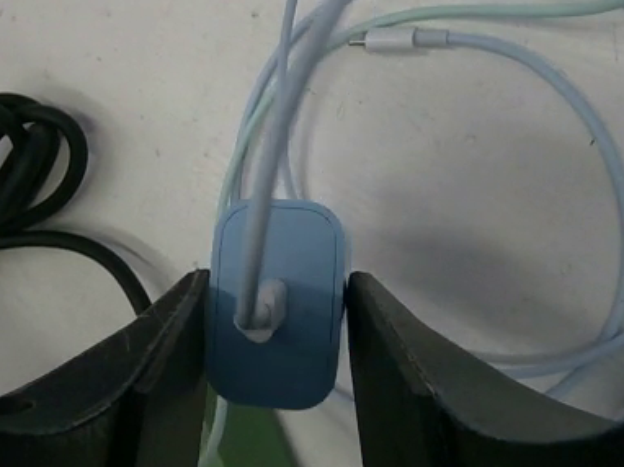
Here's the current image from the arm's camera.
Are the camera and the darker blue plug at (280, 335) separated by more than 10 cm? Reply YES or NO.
YES.
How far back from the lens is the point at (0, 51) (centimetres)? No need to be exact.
It's 26 cm away.
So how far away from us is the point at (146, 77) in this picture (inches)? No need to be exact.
It's roughly 9 in from the lens.
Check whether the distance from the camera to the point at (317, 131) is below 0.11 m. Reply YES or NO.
NO.
